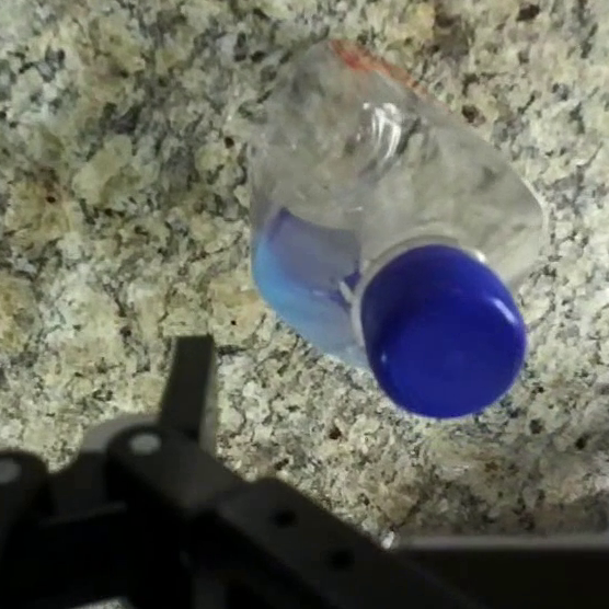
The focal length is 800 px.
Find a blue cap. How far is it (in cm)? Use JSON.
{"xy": [438, 312], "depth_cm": 14.5}
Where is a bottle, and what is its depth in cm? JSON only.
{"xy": [399, 221], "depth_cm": 17.7}
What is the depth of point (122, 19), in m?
0.291
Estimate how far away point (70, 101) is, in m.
0.302
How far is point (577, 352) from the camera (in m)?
0.359
